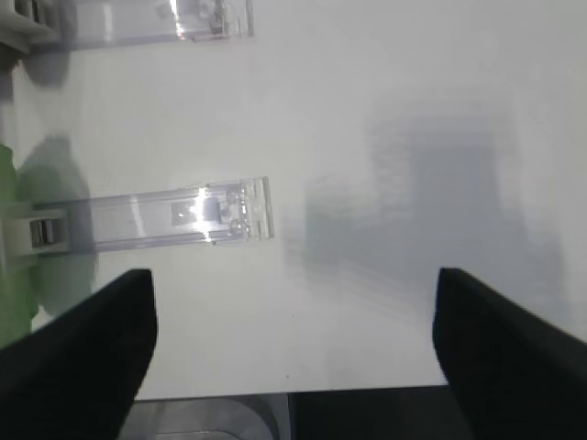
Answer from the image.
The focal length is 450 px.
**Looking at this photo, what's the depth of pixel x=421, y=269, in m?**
around 0.277 metres

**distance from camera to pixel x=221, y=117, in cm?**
around 27.9 centimetres

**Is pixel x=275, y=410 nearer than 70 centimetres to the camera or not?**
yes

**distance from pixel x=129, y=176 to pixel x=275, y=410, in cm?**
around 17.9 centimetres

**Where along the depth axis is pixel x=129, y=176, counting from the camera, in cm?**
around 28.2 centimetres

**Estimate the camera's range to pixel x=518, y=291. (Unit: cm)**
around 27.6 centimetres

